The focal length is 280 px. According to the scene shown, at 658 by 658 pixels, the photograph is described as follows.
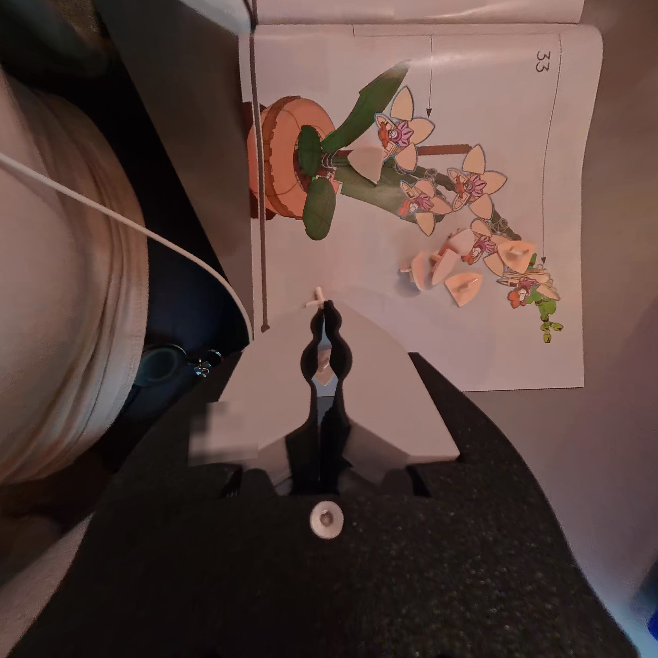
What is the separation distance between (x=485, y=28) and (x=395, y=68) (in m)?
0.052

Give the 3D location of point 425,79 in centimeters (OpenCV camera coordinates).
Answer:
(5.1, -13.1, 14.5)

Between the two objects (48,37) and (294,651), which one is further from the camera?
(48,37)

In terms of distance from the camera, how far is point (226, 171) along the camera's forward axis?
145mm

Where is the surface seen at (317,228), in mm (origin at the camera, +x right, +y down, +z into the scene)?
(-6, -53, 146)

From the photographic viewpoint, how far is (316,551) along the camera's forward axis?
4.5 cm

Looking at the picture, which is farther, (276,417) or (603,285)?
(603,285)

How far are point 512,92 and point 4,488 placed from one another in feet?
1.274

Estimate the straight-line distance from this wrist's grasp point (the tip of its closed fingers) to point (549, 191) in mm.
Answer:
135

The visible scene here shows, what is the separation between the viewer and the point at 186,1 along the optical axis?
8.0 centimetres

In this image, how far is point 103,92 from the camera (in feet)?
0.563

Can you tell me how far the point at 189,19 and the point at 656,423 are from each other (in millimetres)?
328

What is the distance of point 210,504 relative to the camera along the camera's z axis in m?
0.052

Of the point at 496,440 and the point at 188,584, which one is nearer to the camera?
the point at 188,584

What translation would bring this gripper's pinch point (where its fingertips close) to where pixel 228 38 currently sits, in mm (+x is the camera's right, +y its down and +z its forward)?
(-51, -140, 0)

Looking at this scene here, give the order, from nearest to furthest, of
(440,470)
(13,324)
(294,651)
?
(294,651) → (440,470) → (13,324)

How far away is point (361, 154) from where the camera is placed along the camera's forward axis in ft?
0.478

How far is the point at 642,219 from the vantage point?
14.9 cm

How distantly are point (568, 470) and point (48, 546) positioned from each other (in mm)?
294

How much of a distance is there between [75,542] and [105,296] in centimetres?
14.2

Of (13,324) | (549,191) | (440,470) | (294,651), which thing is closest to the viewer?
(294,651)

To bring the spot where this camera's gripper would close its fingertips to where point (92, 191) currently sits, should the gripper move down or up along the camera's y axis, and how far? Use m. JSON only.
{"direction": "up", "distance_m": 0.068}

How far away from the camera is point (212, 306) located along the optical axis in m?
0.222

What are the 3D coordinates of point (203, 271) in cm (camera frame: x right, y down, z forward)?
(-9.6, -4.4, 21.2)

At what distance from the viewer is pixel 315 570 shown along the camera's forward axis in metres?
0.043

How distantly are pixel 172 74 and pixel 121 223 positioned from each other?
0.086 metres

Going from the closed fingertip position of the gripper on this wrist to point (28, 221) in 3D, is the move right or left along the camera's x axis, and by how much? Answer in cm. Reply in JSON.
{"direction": "left", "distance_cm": 13.7}
